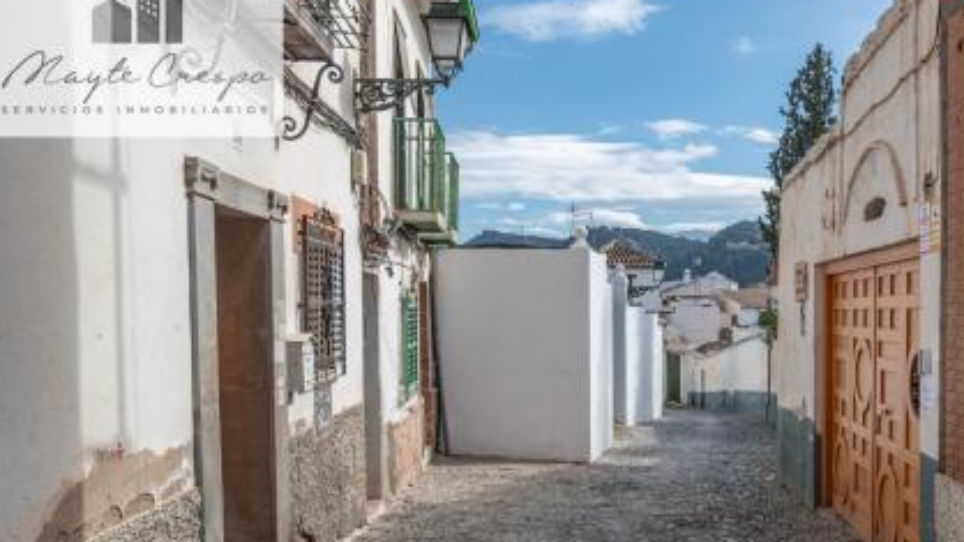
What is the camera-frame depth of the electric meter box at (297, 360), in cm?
603.1
